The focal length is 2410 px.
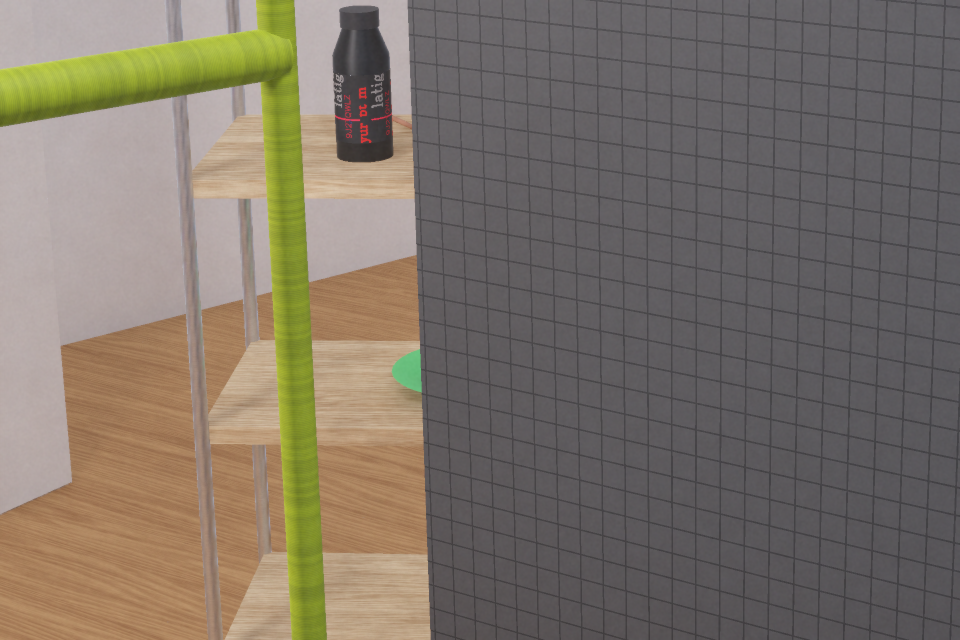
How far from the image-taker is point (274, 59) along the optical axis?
0.61 metres

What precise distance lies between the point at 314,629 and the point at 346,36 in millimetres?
1193

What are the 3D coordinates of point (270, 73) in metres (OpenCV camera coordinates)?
(-0.053, -0.062, 0.608)

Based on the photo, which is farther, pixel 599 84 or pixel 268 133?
pixel 599 84

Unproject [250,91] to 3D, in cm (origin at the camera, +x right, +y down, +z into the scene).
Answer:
(-38.7, -38.6, 406.8)

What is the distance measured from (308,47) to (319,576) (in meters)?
3.52

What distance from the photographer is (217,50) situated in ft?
1.95

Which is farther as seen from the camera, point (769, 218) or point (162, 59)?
point (769, 218)

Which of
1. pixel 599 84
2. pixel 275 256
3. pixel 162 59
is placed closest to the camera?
pixel 162 59

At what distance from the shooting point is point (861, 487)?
856 millimetres

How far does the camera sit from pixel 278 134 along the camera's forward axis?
2.022 feet

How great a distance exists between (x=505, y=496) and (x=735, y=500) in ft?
0.35

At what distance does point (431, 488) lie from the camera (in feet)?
3.21

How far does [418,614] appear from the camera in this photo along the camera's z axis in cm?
199.0

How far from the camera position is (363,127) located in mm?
1826

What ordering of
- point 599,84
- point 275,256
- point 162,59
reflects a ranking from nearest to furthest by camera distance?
point 162,59 < point 275,256 < point 599,84

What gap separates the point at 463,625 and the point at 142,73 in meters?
0.45

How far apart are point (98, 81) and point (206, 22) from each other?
11.333 feet

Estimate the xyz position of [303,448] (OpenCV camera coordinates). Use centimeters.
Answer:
(-4.7, 3.4, 64.4)

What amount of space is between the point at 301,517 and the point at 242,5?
135.24 inches

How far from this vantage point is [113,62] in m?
0.58

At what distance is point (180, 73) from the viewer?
588 mm

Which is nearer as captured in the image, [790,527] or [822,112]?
[822,112]
